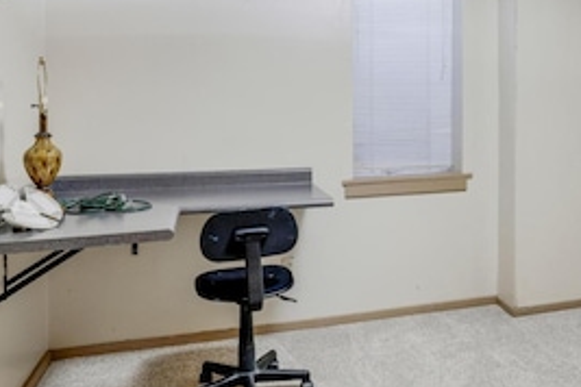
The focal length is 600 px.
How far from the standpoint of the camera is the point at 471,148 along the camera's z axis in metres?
3.81

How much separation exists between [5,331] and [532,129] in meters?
2.86

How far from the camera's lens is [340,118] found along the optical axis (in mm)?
3688

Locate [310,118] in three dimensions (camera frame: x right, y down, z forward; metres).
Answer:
(0.13, -0.46, 3.67)

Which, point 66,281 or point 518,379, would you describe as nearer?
point 518,379

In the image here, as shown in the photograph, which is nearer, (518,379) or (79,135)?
(518,379)

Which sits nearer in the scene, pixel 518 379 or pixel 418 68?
pixel 518 379

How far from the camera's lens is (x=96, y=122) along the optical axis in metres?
3.54

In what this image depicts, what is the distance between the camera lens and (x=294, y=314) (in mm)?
3792

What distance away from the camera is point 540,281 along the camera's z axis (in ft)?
12.2

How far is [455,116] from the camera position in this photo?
3825mm

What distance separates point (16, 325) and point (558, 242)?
2.93 m

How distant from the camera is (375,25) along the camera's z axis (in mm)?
3704

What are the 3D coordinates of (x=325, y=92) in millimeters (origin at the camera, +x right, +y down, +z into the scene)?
(222, -623, 3653)

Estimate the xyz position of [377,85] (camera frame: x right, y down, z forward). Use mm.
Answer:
(559, -691, 3763)

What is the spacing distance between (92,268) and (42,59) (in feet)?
3.83

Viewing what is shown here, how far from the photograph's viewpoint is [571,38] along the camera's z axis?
3503mm

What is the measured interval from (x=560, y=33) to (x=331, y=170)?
1704mm

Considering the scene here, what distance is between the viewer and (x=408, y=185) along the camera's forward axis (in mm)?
3762

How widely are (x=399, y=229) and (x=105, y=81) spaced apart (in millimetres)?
1892

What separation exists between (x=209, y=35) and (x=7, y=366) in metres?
1.81
